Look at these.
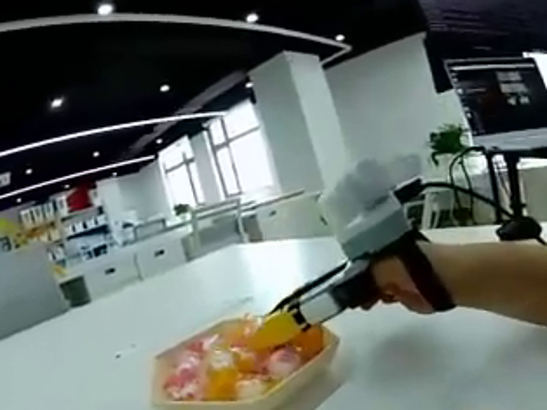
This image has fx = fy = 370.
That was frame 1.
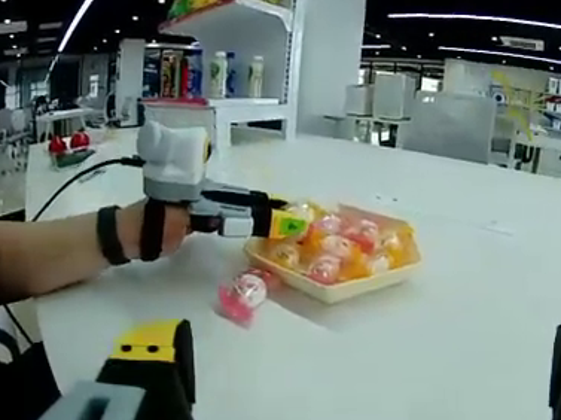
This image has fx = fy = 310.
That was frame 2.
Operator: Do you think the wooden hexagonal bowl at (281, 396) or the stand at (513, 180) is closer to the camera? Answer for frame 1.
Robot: That's the wooden hexagonal bowl.
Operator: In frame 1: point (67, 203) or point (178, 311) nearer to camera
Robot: Point (178, 311), I think.
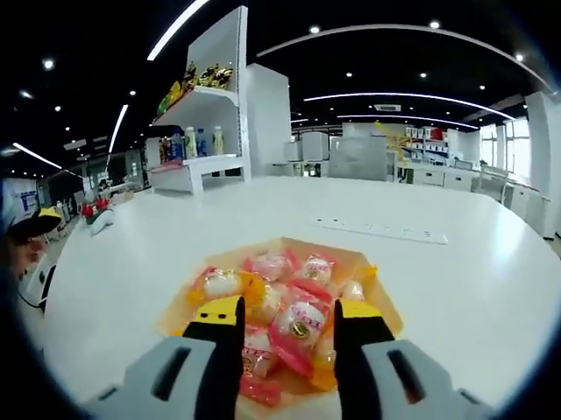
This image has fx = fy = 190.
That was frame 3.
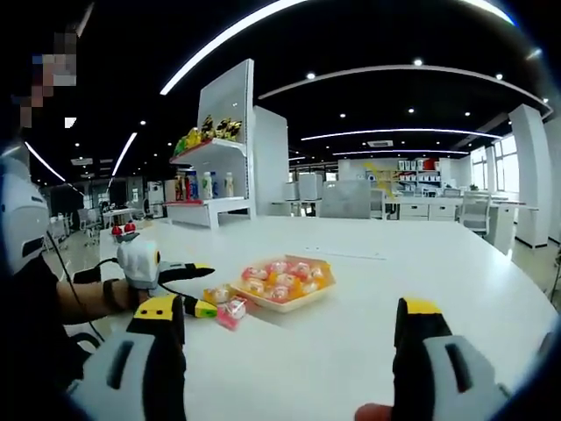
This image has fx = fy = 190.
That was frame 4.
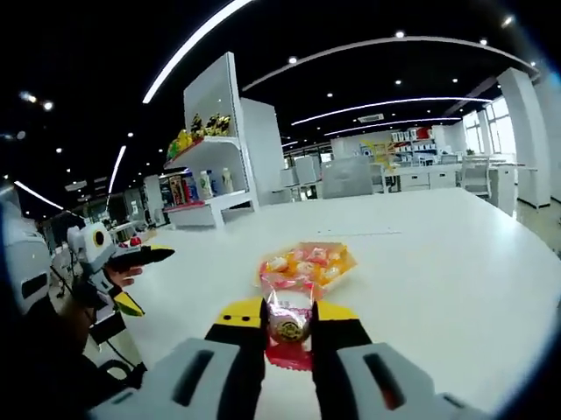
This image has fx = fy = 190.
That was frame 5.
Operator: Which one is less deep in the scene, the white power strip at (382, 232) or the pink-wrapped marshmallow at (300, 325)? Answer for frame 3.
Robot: The pink-wrapped marshmallow is nearer the lens.
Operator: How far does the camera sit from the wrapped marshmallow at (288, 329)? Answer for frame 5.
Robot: That's 0.085 m.
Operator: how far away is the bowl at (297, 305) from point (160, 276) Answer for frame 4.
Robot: Best guess: 0.262 m.
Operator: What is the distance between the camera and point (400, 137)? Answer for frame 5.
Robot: Depth: 5.292 m.
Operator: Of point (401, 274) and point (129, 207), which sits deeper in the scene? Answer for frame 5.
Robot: Point (129, 207) is farther.
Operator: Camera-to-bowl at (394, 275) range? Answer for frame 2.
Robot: 0.300 m.
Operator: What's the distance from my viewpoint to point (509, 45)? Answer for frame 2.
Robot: It's 3.907 m away.
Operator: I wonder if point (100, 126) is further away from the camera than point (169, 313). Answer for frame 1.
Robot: yes
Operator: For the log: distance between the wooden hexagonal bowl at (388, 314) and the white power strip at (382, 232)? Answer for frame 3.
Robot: Best guess: 0.236 m.
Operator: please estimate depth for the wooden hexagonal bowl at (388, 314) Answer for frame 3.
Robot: The depth is 0.111 m.
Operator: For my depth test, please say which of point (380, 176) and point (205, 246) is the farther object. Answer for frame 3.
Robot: The farther one is point (380, 176).
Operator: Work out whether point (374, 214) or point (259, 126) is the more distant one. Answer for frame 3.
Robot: Point (259, 126) is farther.
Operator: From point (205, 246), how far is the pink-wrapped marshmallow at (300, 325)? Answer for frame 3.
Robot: Straight line: 0.267 m.
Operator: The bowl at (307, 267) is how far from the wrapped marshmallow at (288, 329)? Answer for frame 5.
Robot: The distance is about 0.268 m.
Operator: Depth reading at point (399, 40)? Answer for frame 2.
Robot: Point (399, 40) sits about 4.776 m away.
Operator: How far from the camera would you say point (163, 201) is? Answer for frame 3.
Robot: About 0.736 m from the camera.
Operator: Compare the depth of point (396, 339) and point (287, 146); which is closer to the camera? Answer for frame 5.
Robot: Point (396, 339) is the nearer one.
